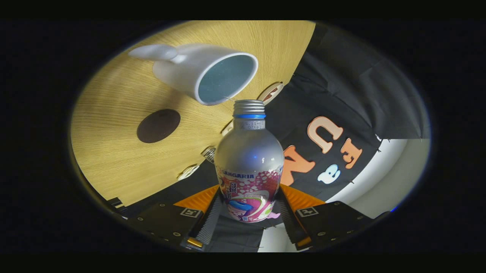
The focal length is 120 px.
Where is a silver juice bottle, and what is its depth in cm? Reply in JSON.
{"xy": [248, 156], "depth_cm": 9.1}
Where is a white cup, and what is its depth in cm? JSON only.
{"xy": [215, 82], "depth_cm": 14.8}
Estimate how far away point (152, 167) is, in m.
0.307
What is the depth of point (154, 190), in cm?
45.6
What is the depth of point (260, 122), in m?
0.103
